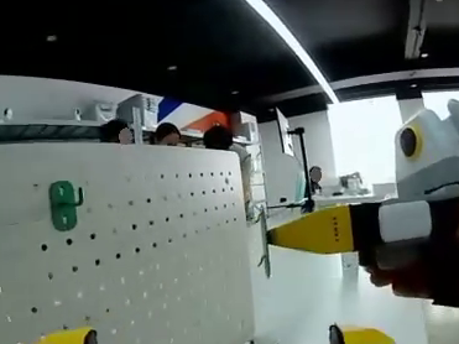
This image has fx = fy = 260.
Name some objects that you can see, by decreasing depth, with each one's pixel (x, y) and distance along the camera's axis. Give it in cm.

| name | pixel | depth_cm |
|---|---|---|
| black monitor | [282, 123] | 198.8 |
| green metal hook | [64, 201] | 20.8 |

